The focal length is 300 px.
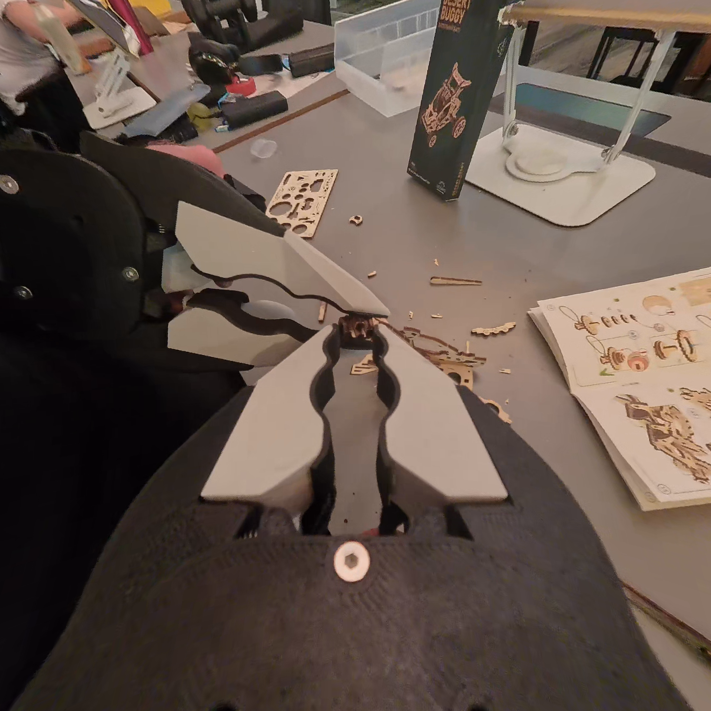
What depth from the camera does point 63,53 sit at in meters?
0.994

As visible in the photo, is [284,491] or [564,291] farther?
[564,291]

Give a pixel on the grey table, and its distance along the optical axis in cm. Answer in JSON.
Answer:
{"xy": [500, 238], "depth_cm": 35.2}

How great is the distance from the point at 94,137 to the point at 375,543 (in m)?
0.154

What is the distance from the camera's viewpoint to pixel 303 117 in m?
0.612

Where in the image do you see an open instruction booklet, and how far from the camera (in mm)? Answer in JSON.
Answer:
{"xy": [634, 365], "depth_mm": 242}

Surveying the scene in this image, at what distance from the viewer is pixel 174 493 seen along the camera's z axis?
6.3 centimetres

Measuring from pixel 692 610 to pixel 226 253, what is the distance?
31.5 centimetres

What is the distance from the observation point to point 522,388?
9.97 inches

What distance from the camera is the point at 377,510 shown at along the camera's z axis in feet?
0.724

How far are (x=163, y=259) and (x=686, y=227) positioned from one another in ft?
1.600

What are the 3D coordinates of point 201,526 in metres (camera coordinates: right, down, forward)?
(-0.030, 0.033, 0.058)

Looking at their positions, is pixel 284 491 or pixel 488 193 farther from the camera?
pixel 488 193

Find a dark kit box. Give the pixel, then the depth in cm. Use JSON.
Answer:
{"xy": [450, 100], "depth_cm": 33.6}

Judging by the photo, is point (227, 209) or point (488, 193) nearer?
point (227, 209)

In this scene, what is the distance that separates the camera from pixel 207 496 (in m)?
0.063

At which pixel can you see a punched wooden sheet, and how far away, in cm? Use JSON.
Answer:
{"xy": [304, 200], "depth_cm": 44.6}

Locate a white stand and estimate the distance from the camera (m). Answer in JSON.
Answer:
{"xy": [558, 173], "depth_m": 0.386}

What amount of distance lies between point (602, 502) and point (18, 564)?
0.316 metres

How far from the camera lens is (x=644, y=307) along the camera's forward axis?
0.256 meters

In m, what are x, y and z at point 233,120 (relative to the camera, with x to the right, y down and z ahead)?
(-0.248, -0.475, 0.604)

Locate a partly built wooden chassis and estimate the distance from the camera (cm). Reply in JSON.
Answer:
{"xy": [442, 354], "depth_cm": 25.9}

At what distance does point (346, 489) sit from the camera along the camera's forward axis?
0.231 metres
